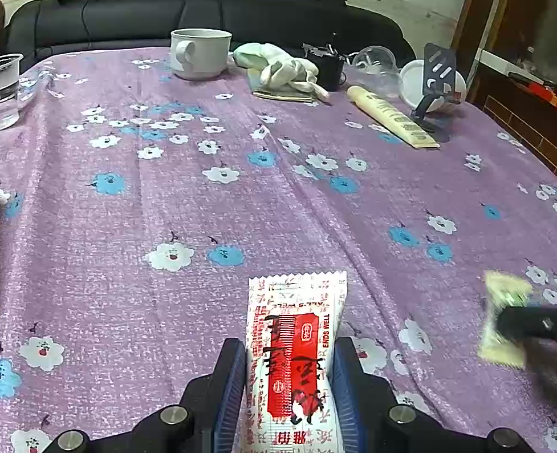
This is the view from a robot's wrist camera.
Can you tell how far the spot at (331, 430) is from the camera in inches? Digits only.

3.8

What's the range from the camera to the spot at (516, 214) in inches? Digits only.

12.5

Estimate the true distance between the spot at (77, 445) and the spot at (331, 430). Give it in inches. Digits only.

2.9

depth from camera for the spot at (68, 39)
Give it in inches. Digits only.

43.5

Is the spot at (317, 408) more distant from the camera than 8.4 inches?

no

